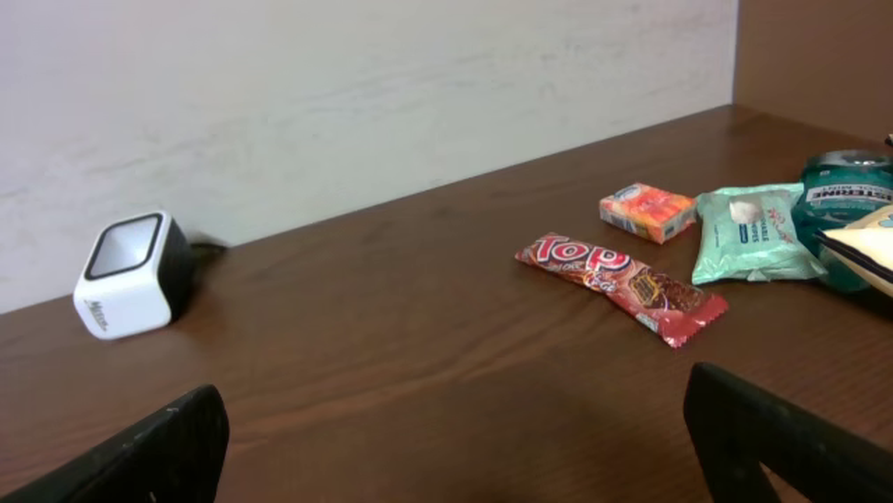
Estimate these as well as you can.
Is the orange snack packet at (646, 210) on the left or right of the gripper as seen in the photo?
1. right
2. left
1
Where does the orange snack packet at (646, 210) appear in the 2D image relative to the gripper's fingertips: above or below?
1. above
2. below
1
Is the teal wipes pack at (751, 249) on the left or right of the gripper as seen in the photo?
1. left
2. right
2
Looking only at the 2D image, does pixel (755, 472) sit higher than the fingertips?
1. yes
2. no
2
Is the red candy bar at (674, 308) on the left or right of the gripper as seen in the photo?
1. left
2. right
2
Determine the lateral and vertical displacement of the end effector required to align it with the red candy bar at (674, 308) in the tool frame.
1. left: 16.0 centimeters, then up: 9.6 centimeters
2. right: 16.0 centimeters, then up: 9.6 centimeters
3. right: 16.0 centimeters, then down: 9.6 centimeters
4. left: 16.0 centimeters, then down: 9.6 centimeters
3
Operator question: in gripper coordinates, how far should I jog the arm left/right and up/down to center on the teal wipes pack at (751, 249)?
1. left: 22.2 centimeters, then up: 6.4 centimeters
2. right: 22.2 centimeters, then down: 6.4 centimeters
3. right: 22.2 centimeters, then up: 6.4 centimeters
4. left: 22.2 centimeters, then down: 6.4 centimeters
2
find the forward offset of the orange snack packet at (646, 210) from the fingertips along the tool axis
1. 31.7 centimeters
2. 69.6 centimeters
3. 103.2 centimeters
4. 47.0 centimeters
1
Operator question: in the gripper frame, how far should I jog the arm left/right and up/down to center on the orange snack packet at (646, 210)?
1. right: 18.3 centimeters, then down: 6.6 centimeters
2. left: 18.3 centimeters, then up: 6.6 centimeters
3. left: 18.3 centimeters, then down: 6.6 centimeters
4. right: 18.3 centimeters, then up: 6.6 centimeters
1
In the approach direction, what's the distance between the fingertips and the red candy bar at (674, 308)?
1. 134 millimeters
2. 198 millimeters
2
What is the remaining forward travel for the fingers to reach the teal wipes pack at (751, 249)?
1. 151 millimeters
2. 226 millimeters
2
